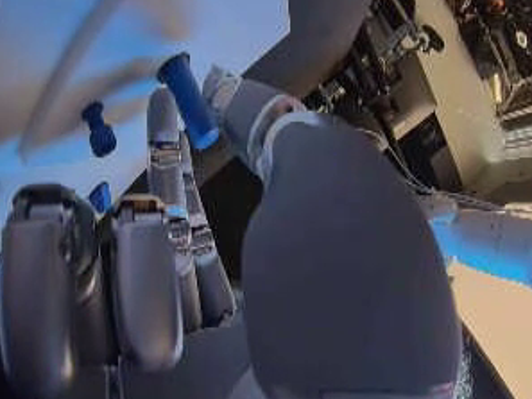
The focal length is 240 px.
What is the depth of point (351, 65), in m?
0.527
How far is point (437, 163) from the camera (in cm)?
244.3
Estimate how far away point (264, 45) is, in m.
0.203
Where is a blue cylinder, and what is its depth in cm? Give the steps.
Location: (176, 72)
Edge pixels: (169, 59), (211, 143)
Apparent size = √((211 - 169)² + (143 - 59)²) = 94 px
Real size ≈ 4.5 cm
Depth = focal length · real size / apparent size = 240 · 4.5 / 94 = 11.5 cm
